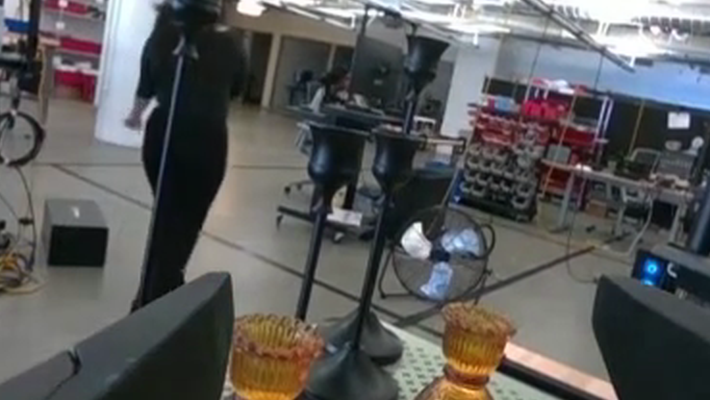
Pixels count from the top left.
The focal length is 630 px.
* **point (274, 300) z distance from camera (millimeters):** 3128
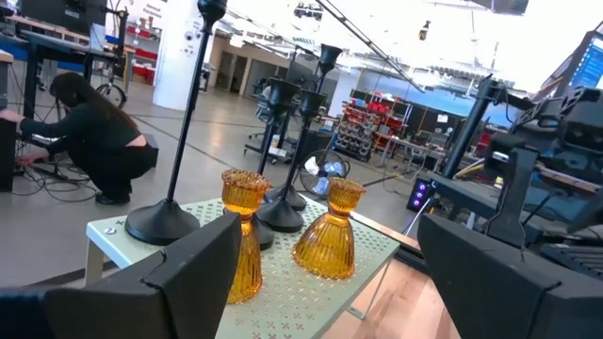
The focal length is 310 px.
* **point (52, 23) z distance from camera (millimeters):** 2320
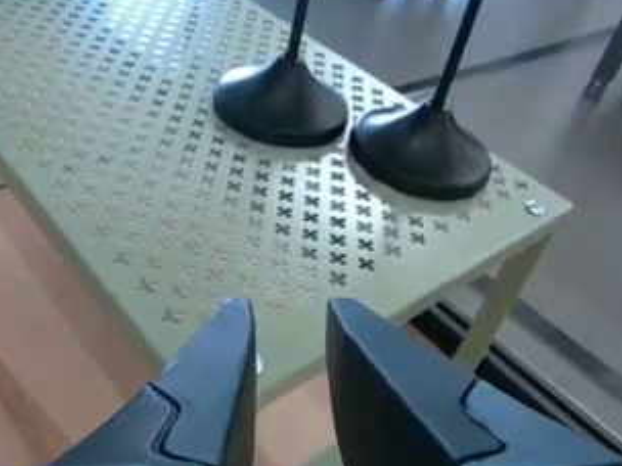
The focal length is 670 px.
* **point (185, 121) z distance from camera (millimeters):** 315
